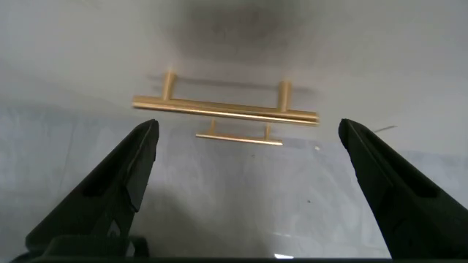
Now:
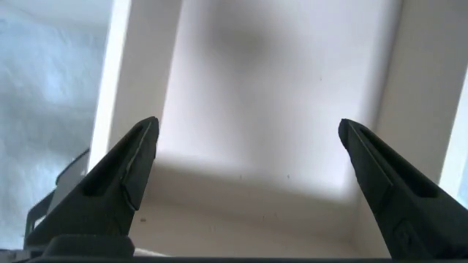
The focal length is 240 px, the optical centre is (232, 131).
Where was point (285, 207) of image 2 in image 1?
out of view
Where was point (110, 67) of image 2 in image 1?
out of view
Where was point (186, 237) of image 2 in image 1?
out of view
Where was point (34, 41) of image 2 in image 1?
out of view
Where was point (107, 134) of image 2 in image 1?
out of view
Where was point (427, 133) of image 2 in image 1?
out of view
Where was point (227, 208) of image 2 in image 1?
out of view
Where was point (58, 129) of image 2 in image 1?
out of view
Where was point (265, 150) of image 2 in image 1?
out of view
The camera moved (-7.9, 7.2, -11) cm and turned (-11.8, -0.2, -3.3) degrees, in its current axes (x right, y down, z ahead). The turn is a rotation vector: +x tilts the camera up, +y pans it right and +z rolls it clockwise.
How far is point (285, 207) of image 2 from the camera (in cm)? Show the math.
Match in image 1: out of view, so can't triangulate
Estimated depth ≈ 36.6 cm
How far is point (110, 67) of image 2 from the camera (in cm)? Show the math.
Match in image 1: out of view, so can't triangulate
Estimated depth ≈ 22.9 cm
